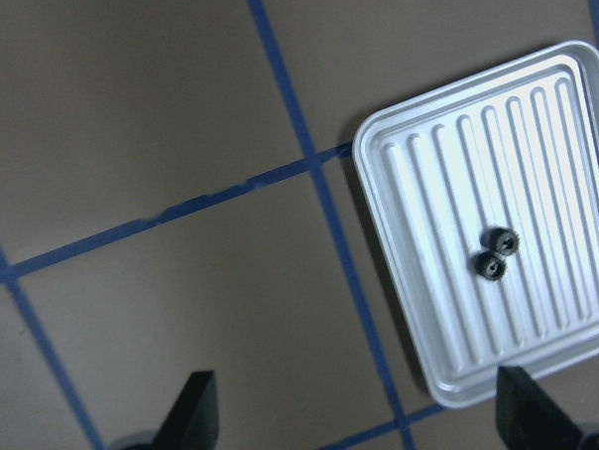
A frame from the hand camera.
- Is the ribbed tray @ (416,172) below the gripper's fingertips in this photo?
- No.
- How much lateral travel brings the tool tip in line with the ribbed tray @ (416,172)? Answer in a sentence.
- Lining my fingers up with the ribbed tray takes a sideways move of 60 millimetres right.
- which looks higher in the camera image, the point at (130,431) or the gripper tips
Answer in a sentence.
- The gripper tips are higher in the camera image.
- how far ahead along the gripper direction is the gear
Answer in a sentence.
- Projected onto the approach axis, the distance from the fingertips to the gear comes to 211 millimetres.
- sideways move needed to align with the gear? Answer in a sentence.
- Laterally, the gear lies away from the gripper tips by 125 millimetres right.
